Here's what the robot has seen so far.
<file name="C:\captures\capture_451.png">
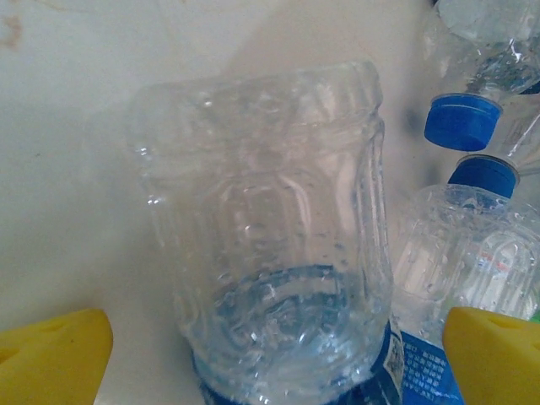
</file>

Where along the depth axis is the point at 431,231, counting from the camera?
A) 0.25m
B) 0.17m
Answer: B
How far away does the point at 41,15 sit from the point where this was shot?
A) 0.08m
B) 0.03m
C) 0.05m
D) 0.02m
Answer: A
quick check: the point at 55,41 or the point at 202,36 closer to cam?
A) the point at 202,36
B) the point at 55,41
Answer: B
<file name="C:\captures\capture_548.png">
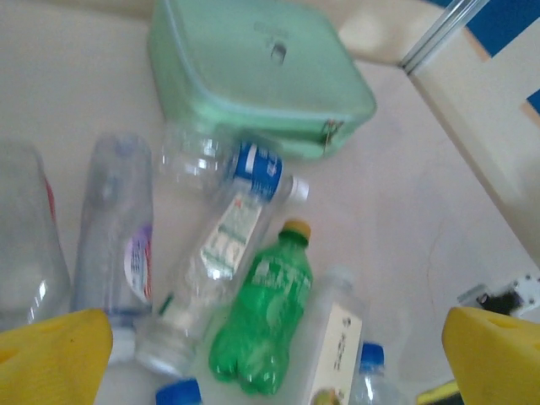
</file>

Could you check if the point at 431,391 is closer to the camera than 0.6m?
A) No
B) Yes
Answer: B
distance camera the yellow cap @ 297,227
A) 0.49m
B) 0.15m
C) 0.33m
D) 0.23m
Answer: C
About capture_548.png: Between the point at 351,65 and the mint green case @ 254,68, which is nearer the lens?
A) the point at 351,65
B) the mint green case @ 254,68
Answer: B
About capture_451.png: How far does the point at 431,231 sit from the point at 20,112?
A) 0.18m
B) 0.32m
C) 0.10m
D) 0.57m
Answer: A
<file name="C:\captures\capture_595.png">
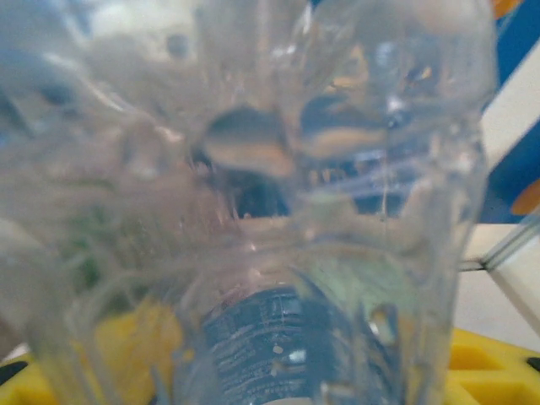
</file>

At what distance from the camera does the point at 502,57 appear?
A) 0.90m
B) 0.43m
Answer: B
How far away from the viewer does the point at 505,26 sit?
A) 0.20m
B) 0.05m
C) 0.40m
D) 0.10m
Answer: C
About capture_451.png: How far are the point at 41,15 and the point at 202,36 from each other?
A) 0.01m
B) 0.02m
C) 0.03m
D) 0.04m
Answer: D
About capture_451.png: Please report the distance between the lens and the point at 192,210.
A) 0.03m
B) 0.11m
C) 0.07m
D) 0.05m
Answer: B
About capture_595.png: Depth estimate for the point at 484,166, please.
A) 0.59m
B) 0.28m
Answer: A
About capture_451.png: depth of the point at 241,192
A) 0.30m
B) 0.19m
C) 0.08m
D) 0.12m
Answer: D
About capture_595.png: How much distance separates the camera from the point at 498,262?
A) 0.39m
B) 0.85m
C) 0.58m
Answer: B
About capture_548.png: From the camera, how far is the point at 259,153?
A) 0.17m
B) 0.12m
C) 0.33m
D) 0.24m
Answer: C
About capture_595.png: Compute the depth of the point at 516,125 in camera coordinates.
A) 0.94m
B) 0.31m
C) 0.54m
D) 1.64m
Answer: C
